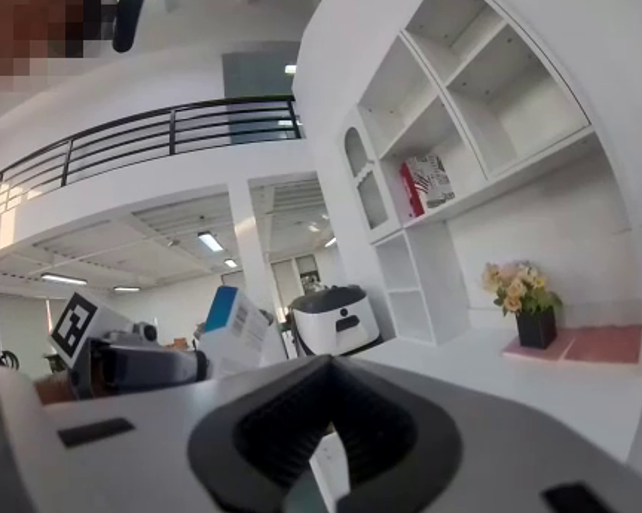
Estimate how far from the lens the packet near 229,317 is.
16.2 cm
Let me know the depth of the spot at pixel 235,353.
16.8 cm
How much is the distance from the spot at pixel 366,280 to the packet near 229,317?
171.5 cm
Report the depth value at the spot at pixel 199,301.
525.1 cm
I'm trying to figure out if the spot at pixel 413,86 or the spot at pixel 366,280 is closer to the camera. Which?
the spot at pixel 413,86
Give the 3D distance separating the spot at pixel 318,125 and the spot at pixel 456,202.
191.3 cm
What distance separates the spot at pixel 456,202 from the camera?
61.8 cm
